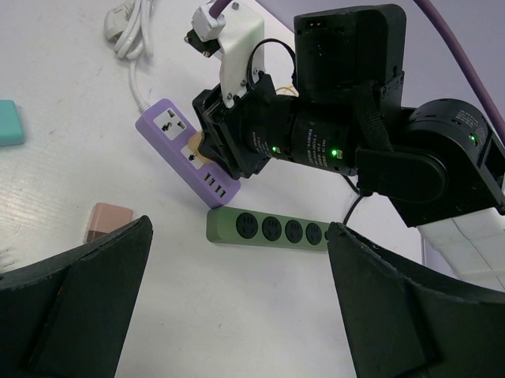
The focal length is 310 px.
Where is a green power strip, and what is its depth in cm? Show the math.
Location: (230, 226)
Edge pixels: (266, 246), (268, 213)
Span in pixels = √((268 - 266)² + (246 - 213)²) = 33 px
Physical span ≈ 4.8 cm
Distance = focal length · physical span / span in pixels = 310 · 4.8 / 33 = 45.1 cm
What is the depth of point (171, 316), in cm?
37.1
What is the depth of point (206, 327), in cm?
39.4
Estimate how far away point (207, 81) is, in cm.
48.6
